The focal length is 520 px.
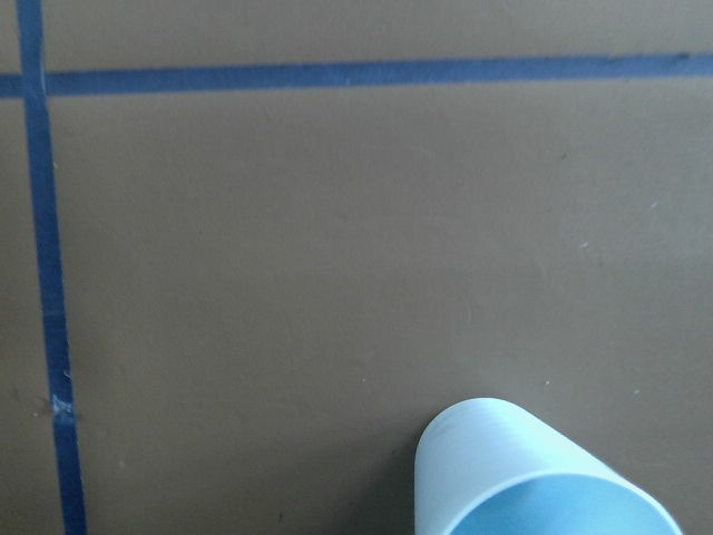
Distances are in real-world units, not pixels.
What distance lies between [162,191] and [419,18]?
12.7 cm

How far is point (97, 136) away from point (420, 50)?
136 millimetres

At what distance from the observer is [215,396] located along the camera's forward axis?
0.727 feet

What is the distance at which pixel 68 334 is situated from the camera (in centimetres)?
21.8

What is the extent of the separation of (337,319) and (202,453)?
0.08 metres

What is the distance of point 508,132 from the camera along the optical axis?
8.49 inches

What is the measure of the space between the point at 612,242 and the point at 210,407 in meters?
0.19

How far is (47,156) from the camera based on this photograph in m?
0.21

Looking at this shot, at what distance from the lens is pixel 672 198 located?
8.66 inches

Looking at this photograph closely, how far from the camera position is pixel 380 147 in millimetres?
215

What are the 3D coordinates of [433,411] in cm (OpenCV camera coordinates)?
(3.3, 6.1, 22.5)

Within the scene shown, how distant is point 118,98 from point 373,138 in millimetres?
105

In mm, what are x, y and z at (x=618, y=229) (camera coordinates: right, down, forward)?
(111, -18, 220)

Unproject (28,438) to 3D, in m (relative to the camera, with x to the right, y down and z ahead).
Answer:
(-0.141, 0.072, 0.221)

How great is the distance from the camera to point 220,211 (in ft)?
0.70

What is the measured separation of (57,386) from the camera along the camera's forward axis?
219mm

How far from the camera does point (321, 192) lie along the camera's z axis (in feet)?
0.71

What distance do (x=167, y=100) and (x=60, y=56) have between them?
0.05 metres
